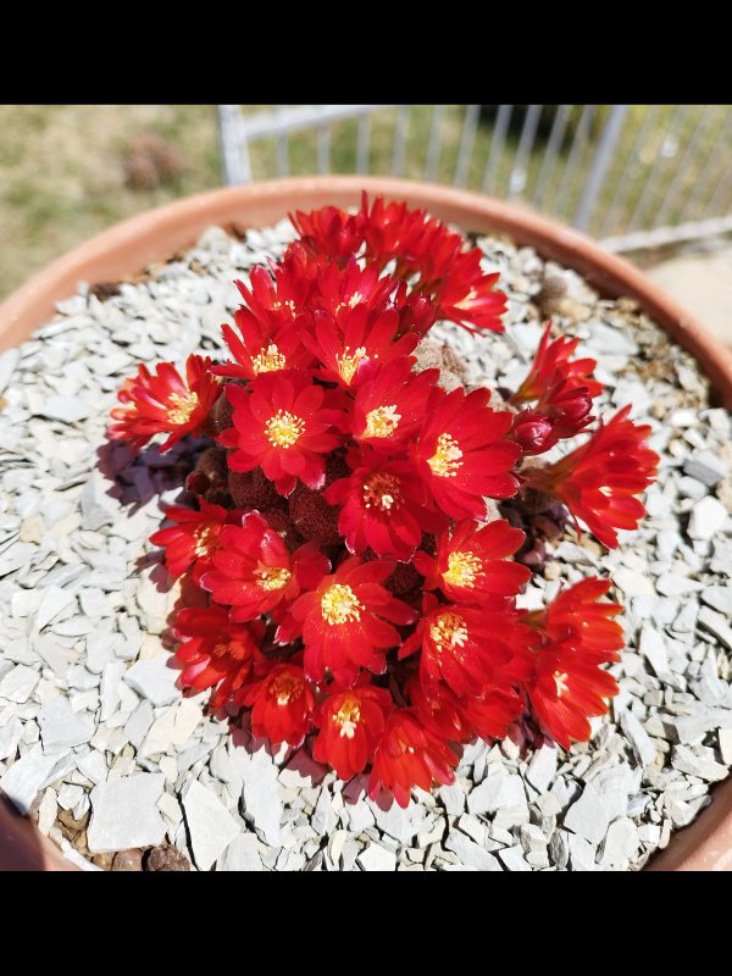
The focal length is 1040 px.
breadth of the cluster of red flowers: 16.6 cm
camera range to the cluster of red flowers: 27.7 cm
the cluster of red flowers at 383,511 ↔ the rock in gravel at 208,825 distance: 11.0 cm
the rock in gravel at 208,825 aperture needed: 1.4 cm
